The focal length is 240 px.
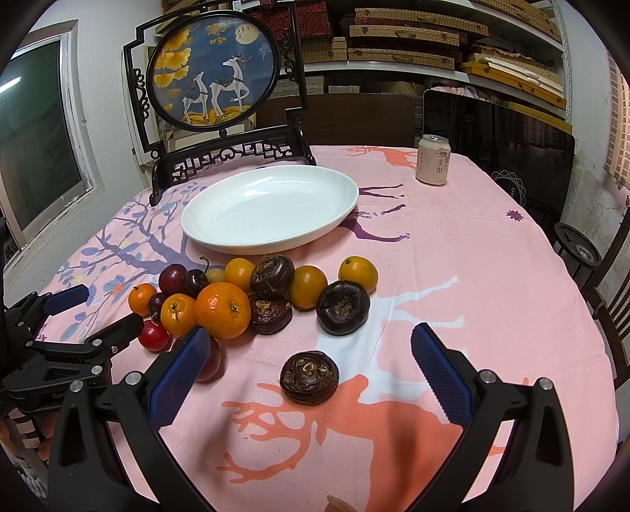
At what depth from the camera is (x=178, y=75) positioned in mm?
359

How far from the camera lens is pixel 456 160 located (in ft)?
1.729

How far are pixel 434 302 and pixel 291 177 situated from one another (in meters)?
0.327

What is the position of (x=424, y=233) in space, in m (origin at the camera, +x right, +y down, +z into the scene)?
(0.144, -0.030, 0.285)

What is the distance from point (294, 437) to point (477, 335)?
168 mm

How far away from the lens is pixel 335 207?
33.9 centimetres

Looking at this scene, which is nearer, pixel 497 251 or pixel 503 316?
pixel 503 316

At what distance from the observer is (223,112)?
1.470 ft

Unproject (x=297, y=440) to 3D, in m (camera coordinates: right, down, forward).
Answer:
(-0.009, 0.121, 0.126)

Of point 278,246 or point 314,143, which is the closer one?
point 278,246

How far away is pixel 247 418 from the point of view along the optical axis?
0.457 ft

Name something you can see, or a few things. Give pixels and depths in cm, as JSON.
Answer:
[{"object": "drink can", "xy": [433, 159], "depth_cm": 37.5}, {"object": "empty white plate", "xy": [335, 220], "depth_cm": 26.1}]

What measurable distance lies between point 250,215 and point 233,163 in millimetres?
324

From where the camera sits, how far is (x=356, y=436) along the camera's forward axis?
0.411ft

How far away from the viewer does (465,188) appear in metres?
0.391

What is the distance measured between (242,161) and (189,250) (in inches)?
14.95

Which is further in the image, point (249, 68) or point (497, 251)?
point (249, 68)

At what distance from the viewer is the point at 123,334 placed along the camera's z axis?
117 millimetres
